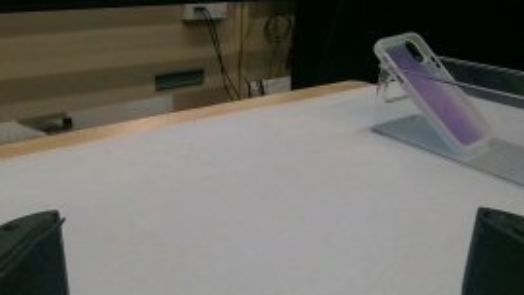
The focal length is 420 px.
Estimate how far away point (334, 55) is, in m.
1.37
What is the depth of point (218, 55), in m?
1.64
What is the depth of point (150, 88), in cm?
157.0
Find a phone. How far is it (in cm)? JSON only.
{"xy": [412, 63], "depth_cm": 44.8}
